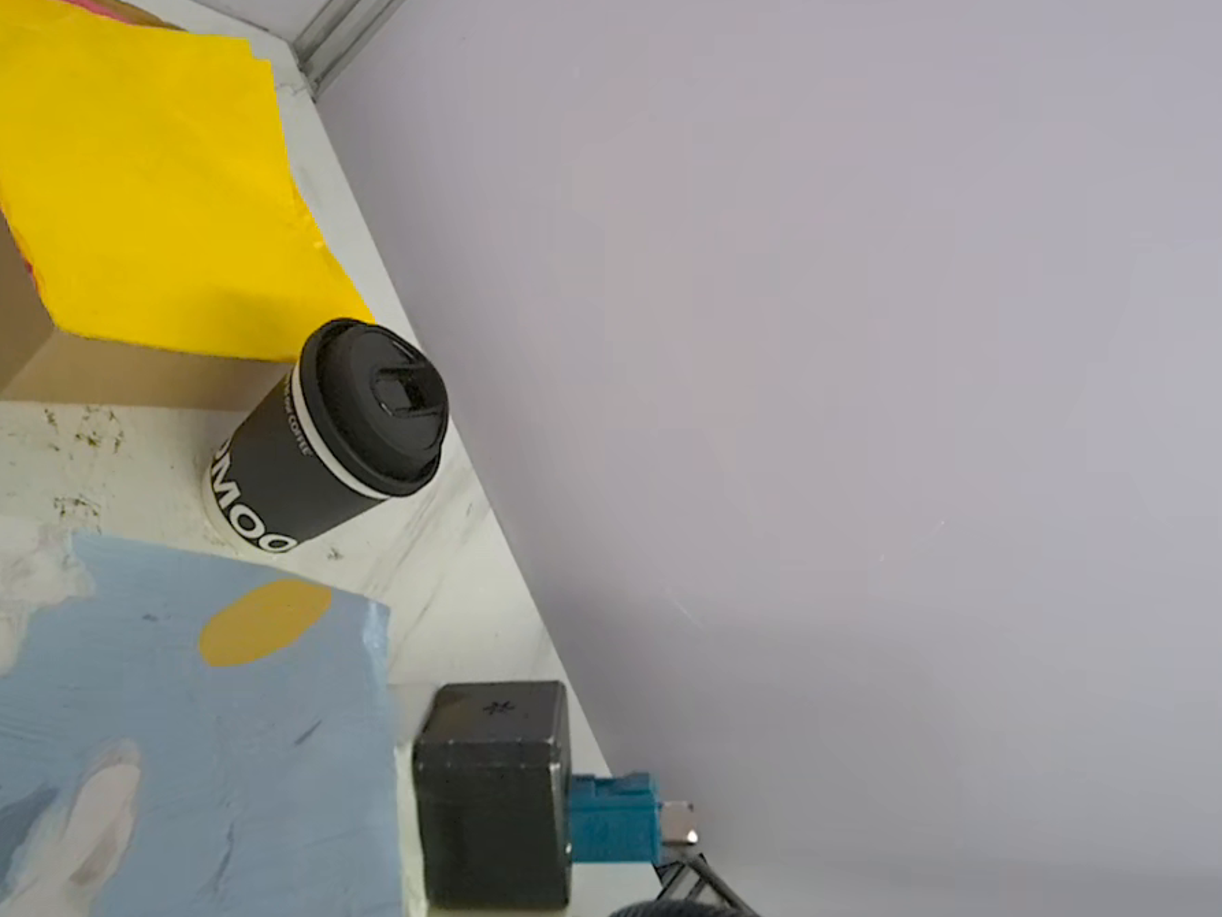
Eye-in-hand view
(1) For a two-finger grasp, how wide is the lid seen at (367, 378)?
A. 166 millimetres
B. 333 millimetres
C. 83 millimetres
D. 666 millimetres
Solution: C
